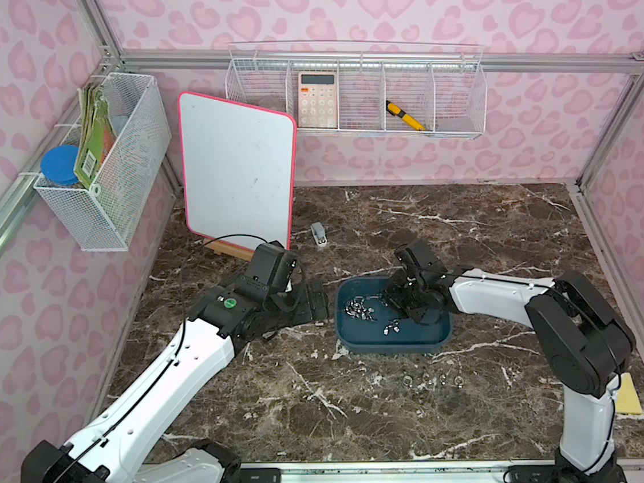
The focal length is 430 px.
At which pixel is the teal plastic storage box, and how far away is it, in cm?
(366, 321), 95.8 cm
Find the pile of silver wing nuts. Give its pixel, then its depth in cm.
(356, 307), 97.0 cm
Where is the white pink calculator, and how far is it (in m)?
(317, 91), 0.963 m
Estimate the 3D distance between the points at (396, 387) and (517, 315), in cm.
37.0
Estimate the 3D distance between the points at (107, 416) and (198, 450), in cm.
27.1
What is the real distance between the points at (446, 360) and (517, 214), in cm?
47.4
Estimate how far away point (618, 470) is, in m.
0.762
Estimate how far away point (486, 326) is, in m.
0.949
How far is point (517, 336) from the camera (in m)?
0.934
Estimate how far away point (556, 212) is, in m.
1.164
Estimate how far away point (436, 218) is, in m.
1.152
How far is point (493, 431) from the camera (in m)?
0.815
